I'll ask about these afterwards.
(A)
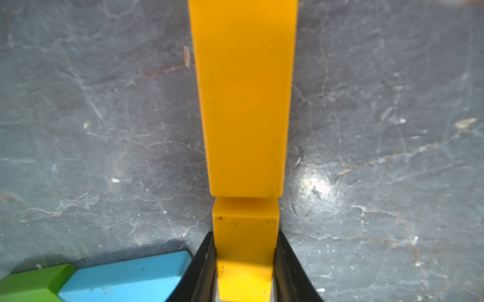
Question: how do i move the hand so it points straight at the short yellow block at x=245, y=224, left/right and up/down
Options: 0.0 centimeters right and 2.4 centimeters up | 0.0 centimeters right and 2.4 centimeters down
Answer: 0.0 centimeters right and 2.4 centimeters up

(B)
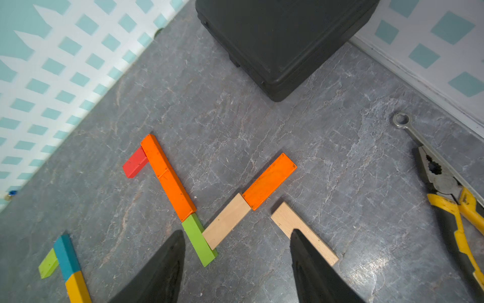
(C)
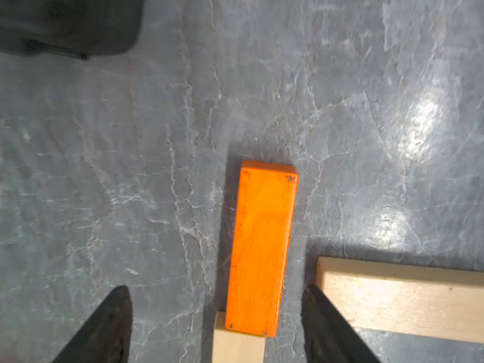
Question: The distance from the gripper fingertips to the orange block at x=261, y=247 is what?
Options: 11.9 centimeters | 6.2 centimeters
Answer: 6.2 centimeters

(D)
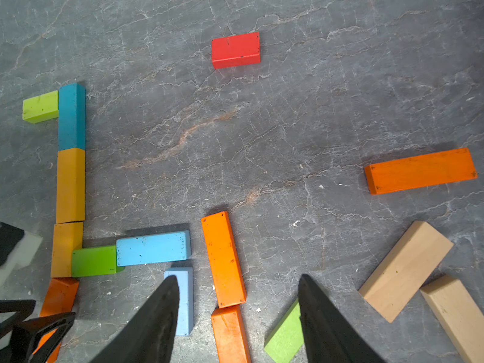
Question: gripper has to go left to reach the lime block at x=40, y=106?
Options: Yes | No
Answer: Yes

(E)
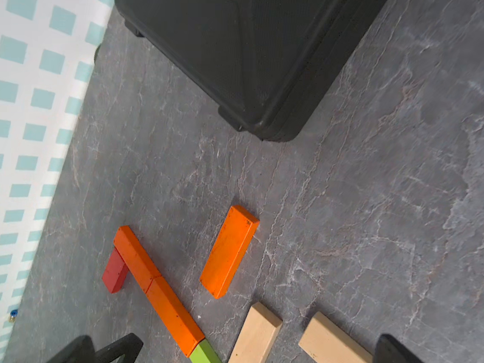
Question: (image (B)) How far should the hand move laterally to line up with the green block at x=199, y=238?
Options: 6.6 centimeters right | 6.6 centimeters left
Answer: 6.6 centimeters left

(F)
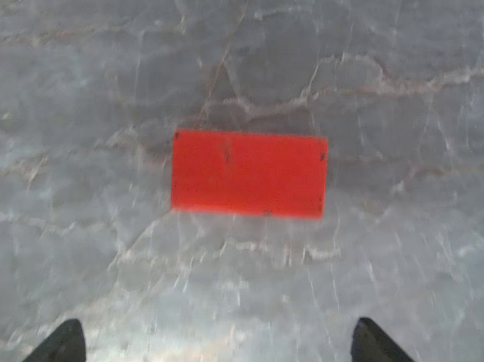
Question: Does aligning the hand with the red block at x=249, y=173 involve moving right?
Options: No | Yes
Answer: Yes

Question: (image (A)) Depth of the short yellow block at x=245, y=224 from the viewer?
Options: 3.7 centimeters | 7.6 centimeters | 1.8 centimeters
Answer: 7.6 centimeters

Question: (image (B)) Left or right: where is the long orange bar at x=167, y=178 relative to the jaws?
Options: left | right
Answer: left

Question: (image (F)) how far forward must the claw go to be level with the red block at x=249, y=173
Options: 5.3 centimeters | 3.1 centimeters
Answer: 5.3 centimeters

